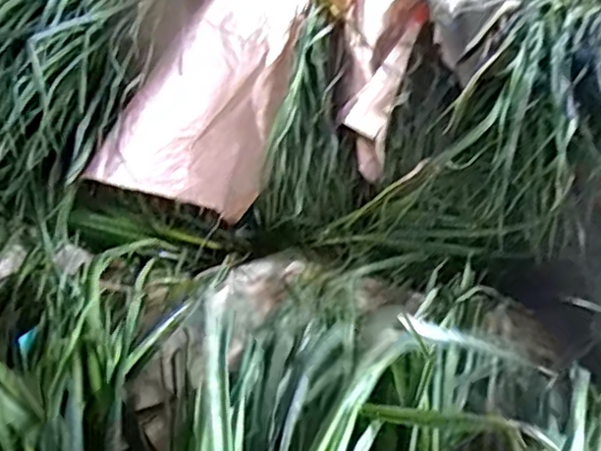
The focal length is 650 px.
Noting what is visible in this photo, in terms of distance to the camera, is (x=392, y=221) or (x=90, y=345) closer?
(x=90, y=345)

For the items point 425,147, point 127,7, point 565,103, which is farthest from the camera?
point 127,7

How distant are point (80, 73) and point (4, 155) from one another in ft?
0.576

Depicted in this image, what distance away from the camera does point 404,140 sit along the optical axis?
101.1cm

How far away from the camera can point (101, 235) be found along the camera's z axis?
1079 millimetres

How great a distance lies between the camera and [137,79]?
1.002 meters

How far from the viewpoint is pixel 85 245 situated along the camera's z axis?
106.8 cm

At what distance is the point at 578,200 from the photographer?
2.980 feet

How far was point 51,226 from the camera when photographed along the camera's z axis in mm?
967

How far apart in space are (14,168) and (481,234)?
2.370 ft

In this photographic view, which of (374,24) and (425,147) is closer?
(425,147)

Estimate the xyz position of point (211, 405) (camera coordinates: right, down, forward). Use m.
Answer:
(-0.064, 0.128, 0.472)

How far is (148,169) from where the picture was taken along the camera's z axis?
1008 mm

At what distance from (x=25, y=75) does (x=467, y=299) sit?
2.464ft

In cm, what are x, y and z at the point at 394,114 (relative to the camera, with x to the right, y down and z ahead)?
(14.6, -17.5, 101.8)

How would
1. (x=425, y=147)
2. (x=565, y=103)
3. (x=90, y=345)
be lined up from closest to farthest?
(x=90, y=345) < (x=565, y=103) < (x=425, y=147)

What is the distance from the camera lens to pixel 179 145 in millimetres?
1042

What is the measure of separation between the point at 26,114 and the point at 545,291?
82.8cm

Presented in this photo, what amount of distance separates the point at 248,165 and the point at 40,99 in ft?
1.130

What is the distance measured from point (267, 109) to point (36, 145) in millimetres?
367

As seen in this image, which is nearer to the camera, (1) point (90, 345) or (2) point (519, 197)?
(1) point (90, 345)

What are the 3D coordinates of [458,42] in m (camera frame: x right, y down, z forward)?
(0.256, -0.299, 1.059)

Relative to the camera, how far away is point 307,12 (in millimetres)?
1106
